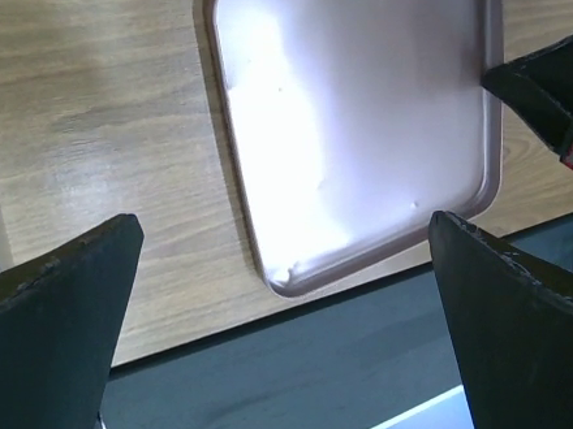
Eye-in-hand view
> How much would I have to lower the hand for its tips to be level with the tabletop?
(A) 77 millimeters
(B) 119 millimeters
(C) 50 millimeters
(B)
